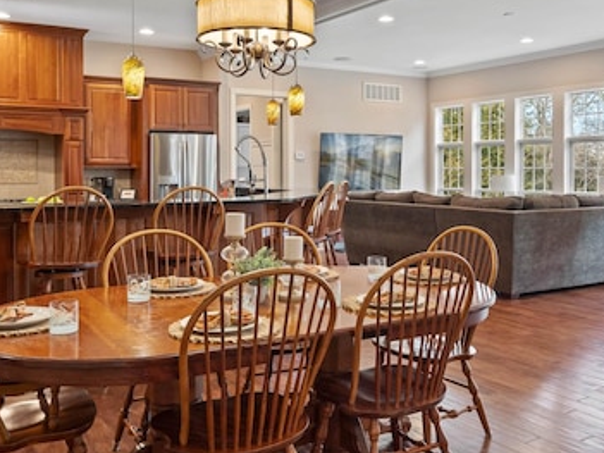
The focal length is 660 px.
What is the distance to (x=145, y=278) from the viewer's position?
2.68 meters

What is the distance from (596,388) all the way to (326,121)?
264 inches

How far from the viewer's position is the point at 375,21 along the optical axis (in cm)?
681

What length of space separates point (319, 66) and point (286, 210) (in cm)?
486

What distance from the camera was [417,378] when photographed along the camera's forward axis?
2.36 m

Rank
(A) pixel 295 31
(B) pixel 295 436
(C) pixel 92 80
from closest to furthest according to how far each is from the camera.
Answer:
1. (B) pixel 295 436
2. (A) pixel 295 31
3. (C) pixel 92 80

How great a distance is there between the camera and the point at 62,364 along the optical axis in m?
1.89

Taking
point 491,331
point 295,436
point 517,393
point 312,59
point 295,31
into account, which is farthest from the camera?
point 312,59

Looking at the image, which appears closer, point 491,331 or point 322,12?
point 491,331

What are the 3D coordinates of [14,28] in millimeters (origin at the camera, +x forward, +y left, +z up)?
(7012, 2996, 2076)

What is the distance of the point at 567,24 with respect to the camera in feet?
23.0

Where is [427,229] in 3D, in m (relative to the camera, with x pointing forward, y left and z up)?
(6.72, -1.29, -0.03)

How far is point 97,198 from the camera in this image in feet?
14.6

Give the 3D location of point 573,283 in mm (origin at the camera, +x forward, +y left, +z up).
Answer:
(6351, -2653, -553)

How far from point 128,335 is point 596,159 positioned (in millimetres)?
7558

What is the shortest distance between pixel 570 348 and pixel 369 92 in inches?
255

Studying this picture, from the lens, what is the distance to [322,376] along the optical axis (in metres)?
2.54

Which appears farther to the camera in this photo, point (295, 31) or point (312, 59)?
point (312, 59)

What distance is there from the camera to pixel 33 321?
224 centimetres

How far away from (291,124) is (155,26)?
8.44 ft

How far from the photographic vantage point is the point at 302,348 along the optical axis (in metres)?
2.06

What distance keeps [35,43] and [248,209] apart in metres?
3.66

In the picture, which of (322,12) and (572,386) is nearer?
(572,386)
